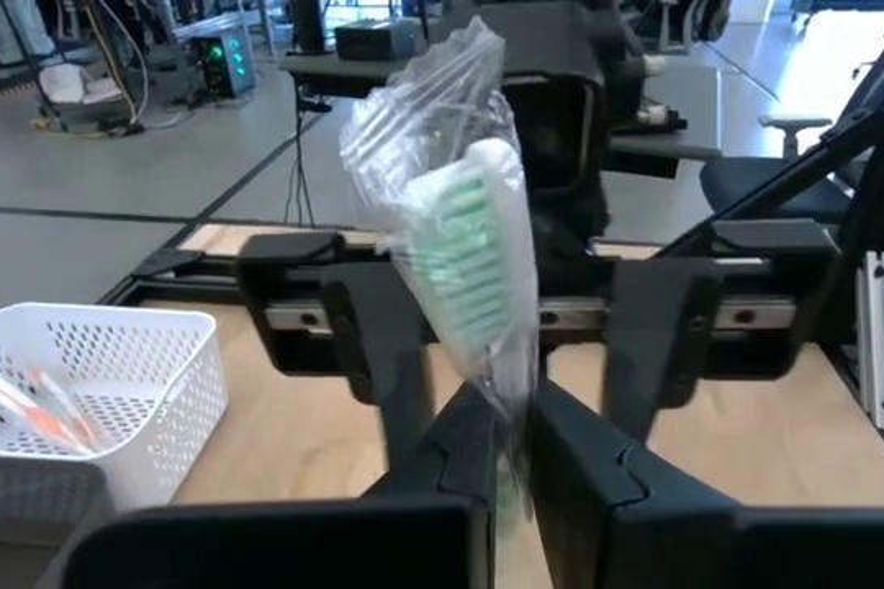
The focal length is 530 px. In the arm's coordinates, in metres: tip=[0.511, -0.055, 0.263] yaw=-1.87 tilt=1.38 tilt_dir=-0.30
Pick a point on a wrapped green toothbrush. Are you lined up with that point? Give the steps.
Wrapped green toothbrush: pixel (472, 246)
Going straight down, the gripper lands at: (508, 392)
Offset right in the picture ≈ -0.009 m
Offset up in the picture ≈ -0.003 m
Picture right, in the arm's axes = (cos(yaw), sin(yaw)) = (cos(-1.87), sin(-1.87)) = (-0.295, -0.956)
Picture up, in the arm's axes = (-sin(yaw), cos(yaw)) = (0.956, -0.295)
Move = offset right × picture right + offset up × picture up = -0.009 × (-0.295, -0.956) + (-0.003) × (0.956, -0.295) = (0.000, 0.009) m
Target = tip + move = (0.511, -0.055) + (0.000, 0.009) = (0.511, -0.046) m
Length of the move = √(0.000² + 0.009²) = 0.009 m
Lined up (within 0.02 m)? 0.009 < 0.02, so yes
